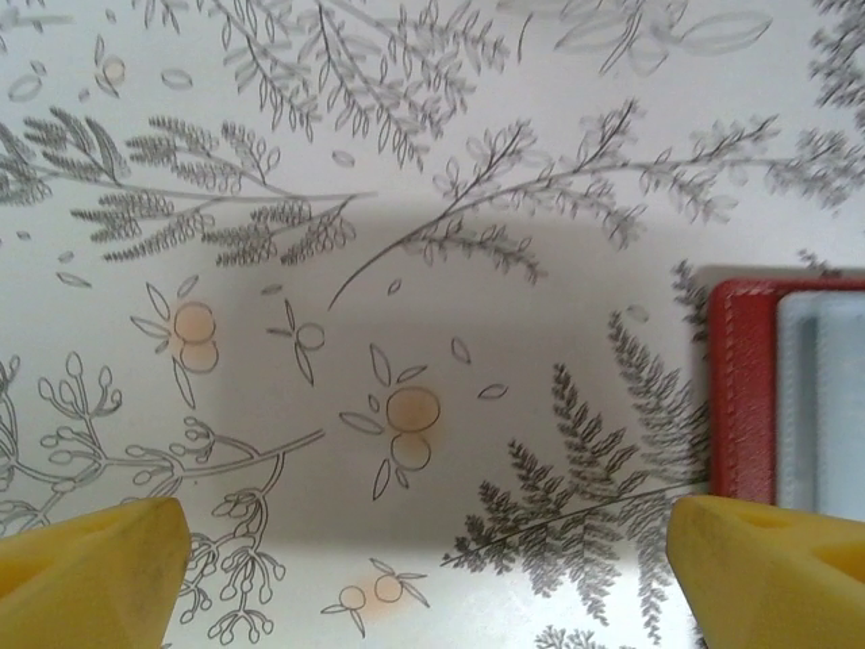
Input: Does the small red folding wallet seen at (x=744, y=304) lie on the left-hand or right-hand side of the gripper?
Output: For the small red folding wallet seen at (x=744, y=304), it's right.
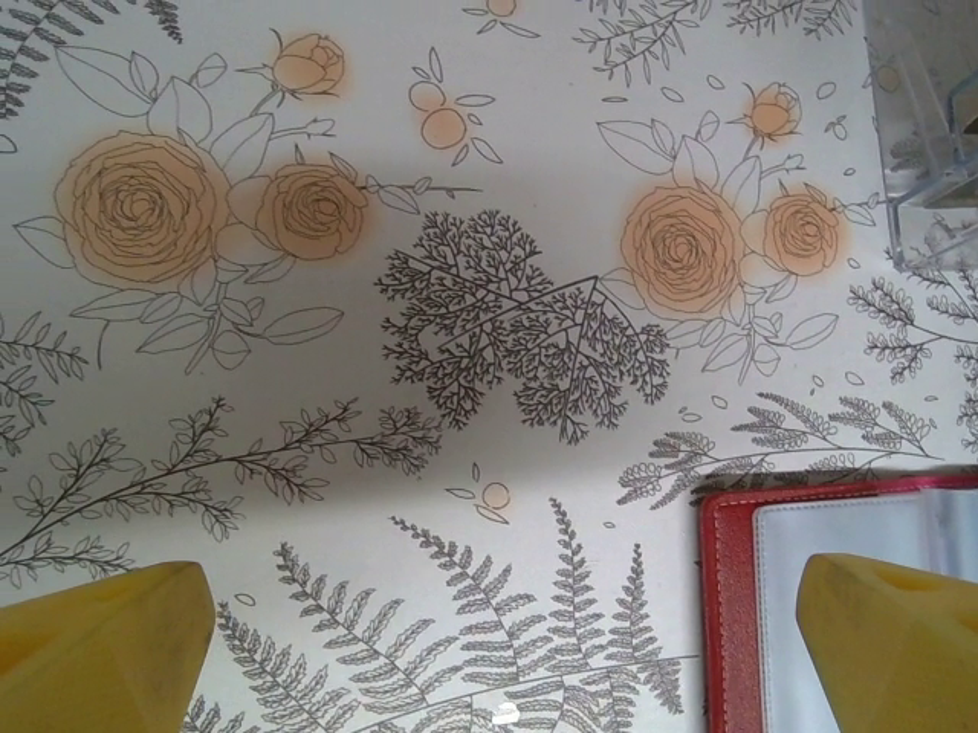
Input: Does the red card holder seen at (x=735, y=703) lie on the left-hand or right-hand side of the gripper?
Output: For the red card holder seen at (x=735, y=703), it's right.
